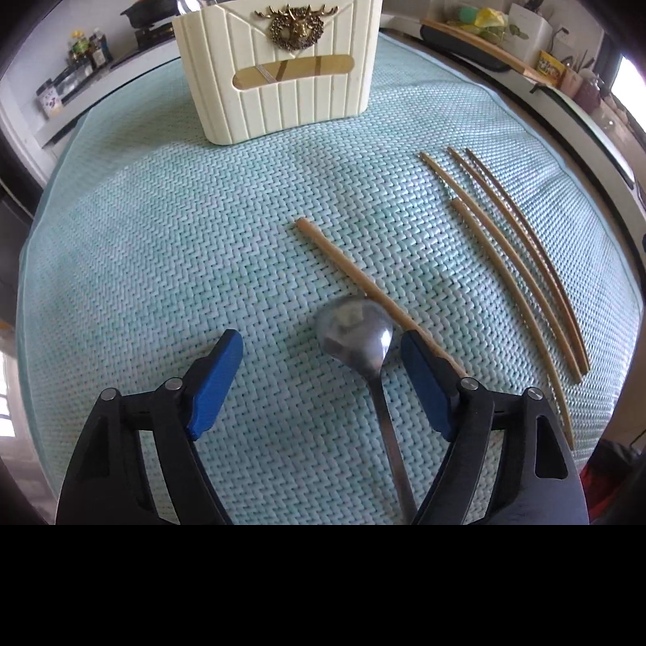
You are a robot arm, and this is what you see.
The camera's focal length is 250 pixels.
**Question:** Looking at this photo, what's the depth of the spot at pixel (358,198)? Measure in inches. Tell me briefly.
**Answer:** Estimated at 6.4 in.

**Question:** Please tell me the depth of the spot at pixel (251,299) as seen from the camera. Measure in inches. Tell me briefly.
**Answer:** 5.2 in.

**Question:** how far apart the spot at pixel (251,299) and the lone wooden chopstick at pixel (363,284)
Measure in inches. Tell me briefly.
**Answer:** Roughly 2.4 in.

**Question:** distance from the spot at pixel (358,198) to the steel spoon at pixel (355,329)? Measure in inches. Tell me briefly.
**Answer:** Around 3.6 in, point to point.

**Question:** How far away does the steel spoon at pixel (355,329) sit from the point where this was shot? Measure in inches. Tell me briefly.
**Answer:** Around 4.3 in.

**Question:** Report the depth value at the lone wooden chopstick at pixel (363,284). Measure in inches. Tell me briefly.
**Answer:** Close to 5.3 in.

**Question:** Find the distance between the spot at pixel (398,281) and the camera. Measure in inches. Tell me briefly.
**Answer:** 5.4 in or so.

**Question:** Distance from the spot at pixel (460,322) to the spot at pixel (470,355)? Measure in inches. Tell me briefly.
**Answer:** Somewhere around 0.8 in.

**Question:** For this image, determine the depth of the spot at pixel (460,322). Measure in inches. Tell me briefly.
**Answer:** Depth: 4.9 in.

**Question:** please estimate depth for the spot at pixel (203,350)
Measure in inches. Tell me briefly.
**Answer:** Maybe 4.7 in.

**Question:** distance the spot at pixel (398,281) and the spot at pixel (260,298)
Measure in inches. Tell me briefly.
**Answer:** roughly 3.1 in

